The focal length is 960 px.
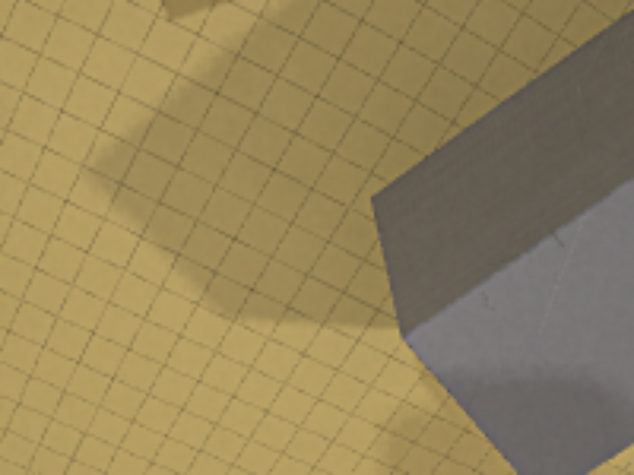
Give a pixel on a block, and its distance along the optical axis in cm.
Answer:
(626, 235), 14.7 cm

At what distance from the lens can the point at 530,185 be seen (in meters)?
0.164

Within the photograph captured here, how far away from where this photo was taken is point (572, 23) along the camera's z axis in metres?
0.197

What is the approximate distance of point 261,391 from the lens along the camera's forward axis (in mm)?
231

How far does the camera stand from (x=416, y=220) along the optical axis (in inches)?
7.29

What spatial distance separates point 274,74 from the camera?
0.656ft
